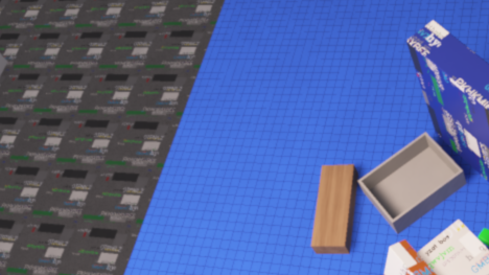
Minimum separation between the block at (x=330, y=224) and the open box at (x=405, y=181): 0.3 in
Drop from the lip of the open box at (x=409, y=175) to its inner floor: 1.0 in
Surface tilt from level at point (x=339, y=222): 0 degrees
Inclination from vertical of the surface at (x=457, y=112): 0 degrees
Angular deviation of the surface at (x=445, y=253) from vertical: 90 degrees
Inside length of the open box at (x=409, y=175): 3.5 in
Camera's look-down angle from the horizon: 50 degrees
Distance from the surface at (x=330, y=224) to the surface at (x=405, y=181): 3.9 in
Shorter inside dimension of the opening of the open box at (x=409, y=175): 2.4 in
